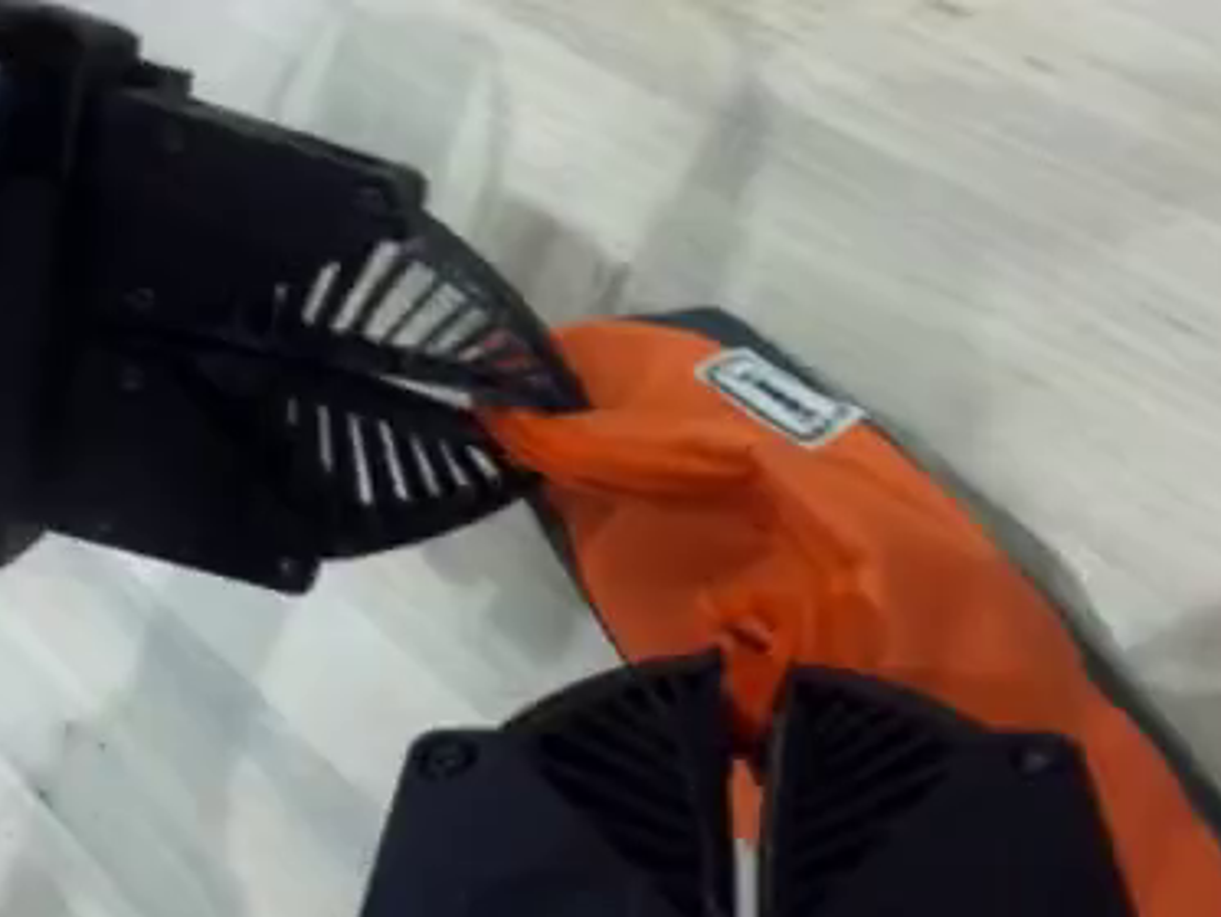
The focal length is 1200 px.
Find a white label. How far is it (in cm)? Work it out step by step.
Position in the image: (761, 388)
Edges: (710, 360), (839, 432)
Size in pixels = sqrt((839 - 710)**2 + (432 - 360)**2) = 148 px
Actual size ~ 3.5 cm
Distance = focal length * actual size / size in pixels = 1200 * 3.5 / 148 = 28.4 cm
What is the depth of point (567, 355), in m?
0.274
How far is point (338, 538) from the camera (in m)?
0.250
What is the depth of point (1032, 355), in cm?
30.3
